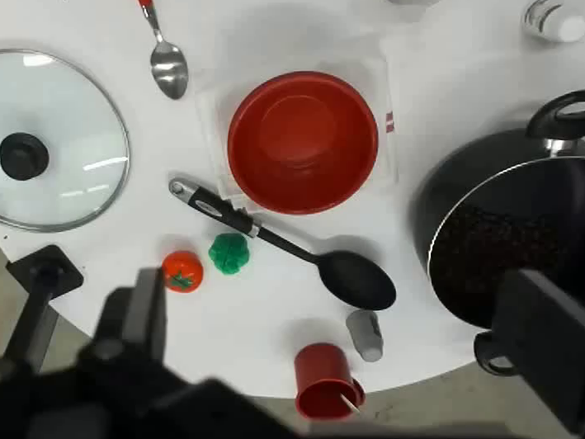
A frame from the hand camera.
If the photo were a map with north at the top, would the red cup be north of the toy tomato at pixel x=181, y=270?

No

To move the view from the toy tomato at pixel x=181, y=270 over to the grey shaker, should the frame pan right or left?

Right

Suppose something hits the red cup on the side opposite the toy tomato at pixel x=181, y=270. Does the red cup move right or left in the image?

Left

